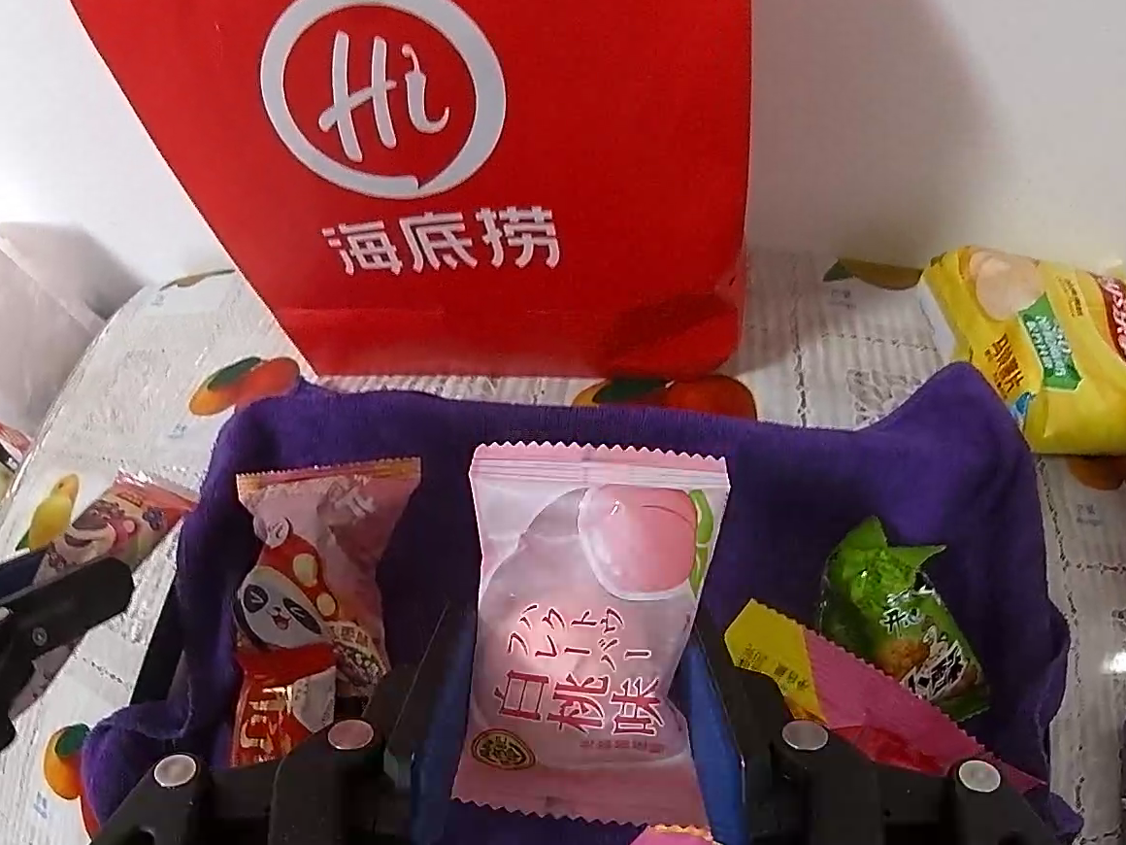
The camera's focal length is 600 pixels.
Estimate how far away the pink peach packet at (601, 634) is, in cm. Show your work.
True size ≈ 4.0 cm
Edge pixels: (476, 626), (689, 640)
Size in pixels = √((689 − 476)² + (640 − 626)²) = 213 px
Depth = focal length × true size / size in pixels = 600 × 4.0 / 213 = 11.3 cm
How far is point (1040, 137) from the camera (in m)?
0.21
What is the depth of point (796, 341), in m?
0.28
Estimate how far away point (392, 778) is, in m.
0.07
